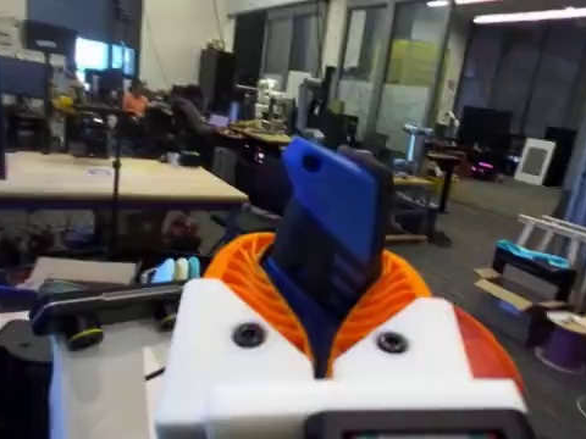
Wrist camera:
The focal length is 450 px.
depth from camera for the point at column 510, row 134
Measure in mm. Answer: 5594 mm
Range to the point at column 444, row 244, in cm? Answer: 414.7 cm
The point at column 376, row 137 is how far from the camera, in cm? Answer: 499.9 cm
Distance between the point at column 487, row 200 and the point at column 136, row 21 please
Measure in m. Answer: 4.434 m
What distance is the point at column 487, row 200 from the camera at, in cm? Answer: 532.1 cm
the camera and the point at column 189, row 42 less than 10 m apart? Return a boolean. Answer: true
